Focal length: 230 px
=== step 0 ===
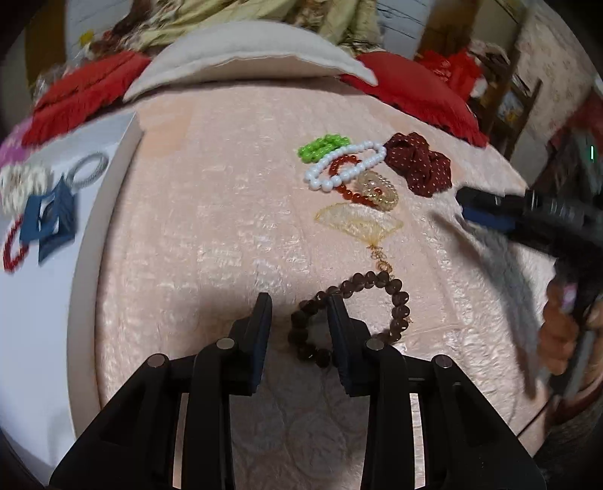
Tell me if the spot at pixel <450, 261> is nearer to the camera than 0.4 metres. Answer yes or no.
yes
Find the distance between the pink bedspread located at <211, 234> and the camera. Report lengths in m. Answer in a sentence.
From the lens, the pink bedspread located at <211, 234> is about 0.147 metres away.
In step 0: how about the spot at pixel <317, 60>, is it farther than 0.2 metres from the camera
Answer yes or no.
yes
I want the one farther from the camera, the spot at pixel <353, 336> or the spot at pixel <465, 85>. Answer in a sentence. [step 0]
Of the spot at pixel <353, 336> and the spot at pixel <465, 85>, the camera is farther from the spot at pixel <465, 85>.
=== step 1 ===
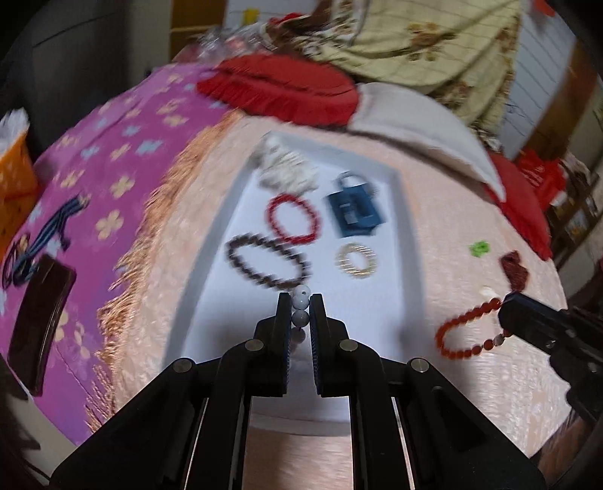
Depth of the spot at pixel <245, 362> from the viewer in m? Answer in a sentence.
In camera coordinates, the spot at pixel <245, 362> has a depth of 0.071 metres.
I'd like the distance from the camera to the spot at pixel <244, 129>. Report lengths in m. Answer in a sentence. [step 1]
The camera is separated from the spot at pixel <244, 129> by 0.352 metres.
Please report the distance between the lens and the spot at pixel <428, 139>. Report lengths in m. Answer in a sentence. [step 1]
Seen from the camera, the spot at pixel <428, 139> lies at a depth of 0.389 metres.
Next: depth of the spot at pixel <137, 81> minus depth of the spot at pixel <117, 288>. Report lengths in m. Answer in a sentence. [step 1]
Measured from the camera, the spot at pixel <137, 81> sits behind the spot at pixel <117, 288> by 0.777 metres.
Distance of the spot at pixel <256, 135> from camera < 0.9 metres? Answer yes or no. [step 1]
yes
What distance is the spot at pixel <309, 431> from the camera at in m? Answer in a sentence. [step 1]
The spot at pixel <309, 431> has a depth from the camera of 0.142 metres.
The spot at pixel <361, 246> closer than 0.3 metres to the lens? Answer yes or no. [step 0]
yes
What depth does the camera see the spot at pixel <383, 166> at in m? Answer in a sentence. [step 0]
The distance from the camera to the spot at pixel <383, 166> comes out to 0.229 metres.
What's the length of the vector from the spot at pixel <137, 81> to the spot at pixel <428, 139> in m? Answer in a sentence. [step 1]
The estimated distance from the spot at pixel <428, 139> to the spot at pixel <137, 81> is 1.677 metres.
